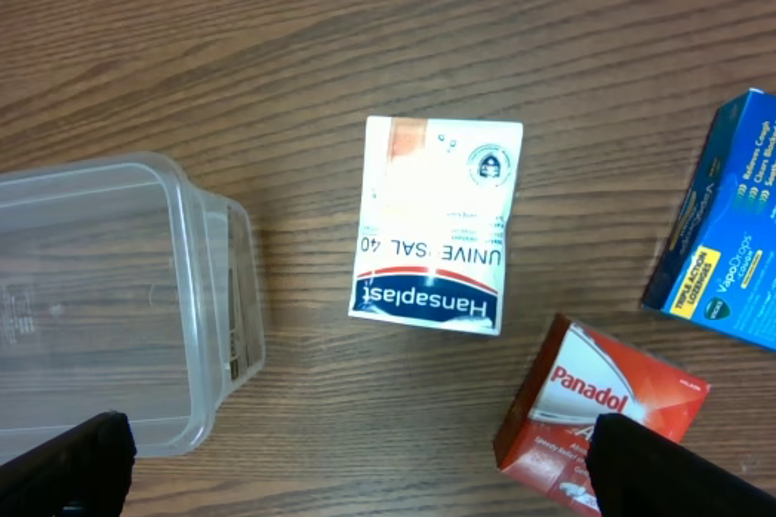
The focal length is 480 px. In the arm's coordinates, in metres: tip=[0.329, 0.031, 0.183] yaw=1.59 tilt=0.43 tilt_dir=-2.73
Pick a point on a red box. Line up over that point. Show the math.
Red box: at (593, 378)
Where the gripper would land: (406, 322)
Offset right in the picture ~ 0.093 m
Offset up in the picture ~ -0.026 m
Picture right, in the arm's axes = (cos(yaw), sin(yaw)) = (cos(1.59), sin(1.59)) = (-0.019, 1.000)
Picture up, in the arm's axes = (-sin(yaw), cos(yaw)) = (-1.000, -0.019)
Move = offset right * picture right + offset up * picture up = 0.093 * (-0.019, 1.000) + (-0.026) * (-1.000, -0.019) = (0.024, 0.093) m
Goal = tip + move = (0.329, 0.031) + (0.024, 0.093) = (0.353, 0.124) m
Length of the move = sqrt(0.024**2 + 0.093**2) = 0.096 m
Lined up before the move (within 0.02 m)? 0.096 >= 0.02, so no
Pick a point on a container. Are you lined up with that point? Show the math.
Container: at (73, 305)
Where the gripper would land: (406, 322)
Offset right in the picture ~ -0.231 m
Offset up in the picture ~ -0.004 m
Picture right, in the arm's axes = (cos(yaw), sin(yaw)) = (cos(1.59), sin(1.59)) = (-0.019, 1.000)
Picture up, in the arm's axes = (-sin(yaw), cos(yaw)) = (-1.000, -0.019)
Move = offset right * picture right + offset up * picture up = -0.231 * (-0.019, 1.000) + (-0.004) * (-1.000, -0.019) = (0.008, -0.231) m
Goal = tip + move = (0.329, 0.031) + (0.008, -0.231) = (0.337, -0.200) m
Length of the move = sqrt(0.008**2 + (-0.231)**2) = 0.231 m
Lined up (within 0.02 m)? 0.231 >= 0.02, so no
